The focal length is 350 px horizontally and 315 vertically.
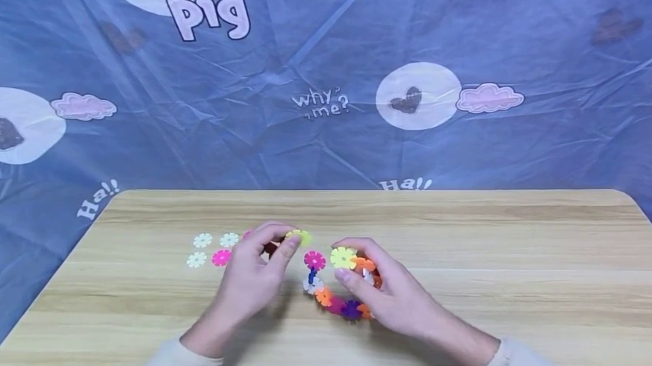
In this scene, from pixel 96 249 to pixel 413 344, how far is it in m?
0.550

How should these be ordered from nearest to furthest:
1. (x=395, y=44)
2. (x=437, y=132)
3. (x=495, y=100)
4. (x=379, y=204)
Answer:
1. (x=395, y=44)
2. (x=495, y=100)
3. (x=437, y=132)
4. (x=379, y=204)

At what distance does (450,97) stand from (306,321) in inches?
16.72

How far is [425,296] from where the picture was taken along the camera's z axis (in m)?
0.386

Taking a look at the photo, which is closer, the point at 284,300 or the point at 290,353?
the point at 290,353

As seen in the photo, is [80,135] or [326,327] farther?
[80,135]

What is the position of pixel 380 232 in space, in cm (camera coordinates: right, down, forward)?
(9.8, 9.7, 61.3)

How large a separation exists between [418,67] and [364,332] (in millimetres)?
422

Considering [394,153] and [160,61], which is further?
[394,153]

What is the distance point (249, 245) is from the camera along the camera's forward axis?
0.405 metres

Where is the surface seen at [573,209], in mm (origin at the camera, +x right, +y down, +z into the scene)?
(441, 52, 598)

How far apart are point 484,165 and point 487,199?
0.245 feet

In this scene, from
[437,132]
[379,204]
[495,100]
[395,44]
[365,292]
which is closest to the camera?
[365,292]

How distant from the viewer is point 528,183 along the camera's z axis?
0.620 m

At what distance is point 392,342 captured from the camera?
1.575ft

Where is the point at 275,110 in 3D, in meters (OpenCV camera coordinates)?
(-0.079, -0.129, 0.555)

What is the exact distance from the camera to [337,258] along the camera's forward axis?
413 millimetres

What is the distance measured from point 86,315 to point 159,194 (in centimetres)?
26.4

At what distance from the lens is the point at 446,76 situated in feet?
1.585

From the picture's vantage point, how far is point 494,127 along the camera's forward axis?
542mm

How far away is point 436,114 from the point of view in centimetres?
53.4

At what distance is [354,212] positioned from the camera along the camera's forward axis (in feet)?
2.138

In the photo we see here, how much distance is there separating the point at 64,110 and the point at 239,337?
0.463 metres
